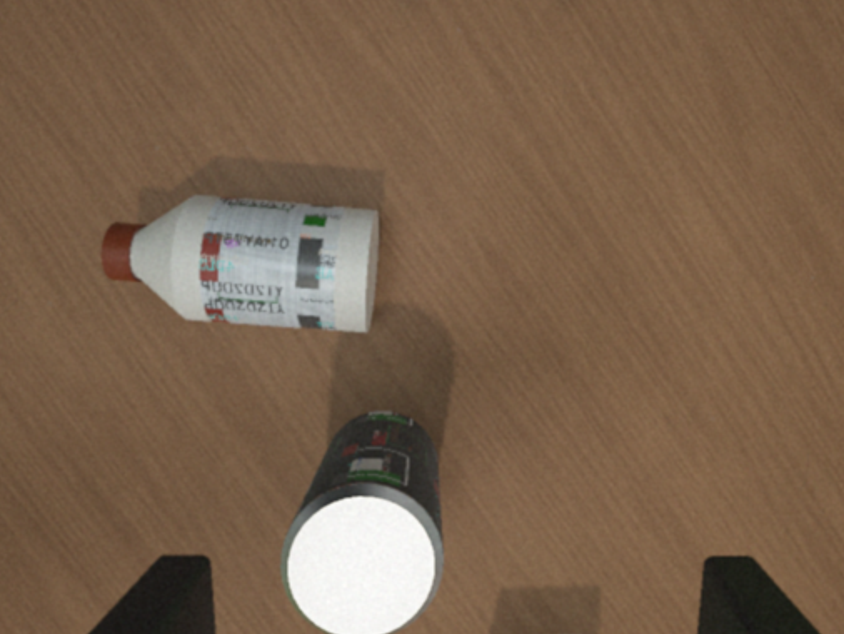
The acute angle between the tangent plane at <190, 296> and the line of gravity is 57 degrees.
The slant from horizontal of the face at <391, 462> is 90 degrees.
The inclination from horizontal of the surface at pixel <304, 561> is 0 degrees.
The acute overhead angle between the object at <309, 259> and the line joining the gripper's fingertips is 4 degrees.
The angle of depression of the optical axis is 83 degrees.
